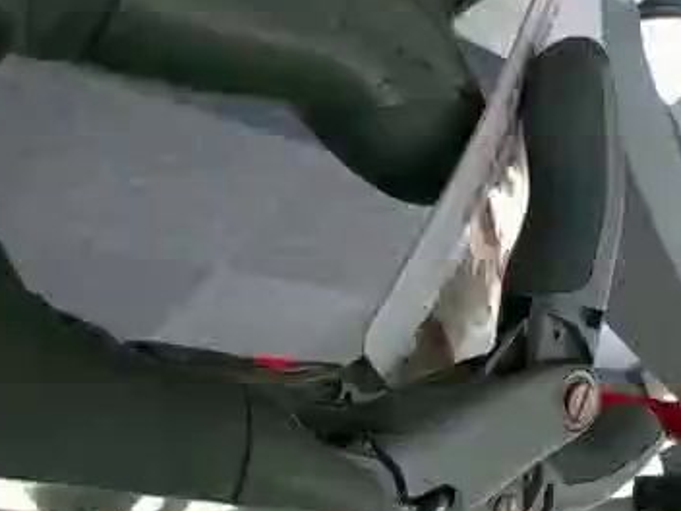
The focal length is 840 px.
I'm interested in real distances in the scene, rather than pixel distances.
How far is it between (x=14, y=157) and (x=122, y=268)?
448 mm

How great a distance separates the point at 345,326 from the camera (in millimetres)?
2574

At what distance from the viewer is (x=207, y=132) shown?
170.9cm

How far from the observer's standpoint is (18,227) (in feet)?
6.215

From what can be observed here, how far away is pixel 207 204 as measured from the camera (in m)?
1.922

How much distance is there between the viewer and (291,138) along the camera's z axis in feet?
5.783

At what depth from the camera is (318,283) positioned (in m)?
2.310

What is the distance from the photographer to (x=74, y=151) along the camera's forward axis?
1708mm

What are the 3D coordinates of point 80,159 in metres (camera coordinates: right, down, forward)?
(-0.484, -0.187, 1.726)

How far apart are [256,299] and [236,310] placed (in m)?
0.072

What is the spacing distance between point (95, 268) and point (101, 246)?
0.290 ft

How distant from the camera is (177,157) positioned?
1767 mm

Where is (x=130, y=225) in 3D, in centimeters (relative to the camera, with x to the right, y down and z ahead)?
(-44.0, -6.9, 194.6)
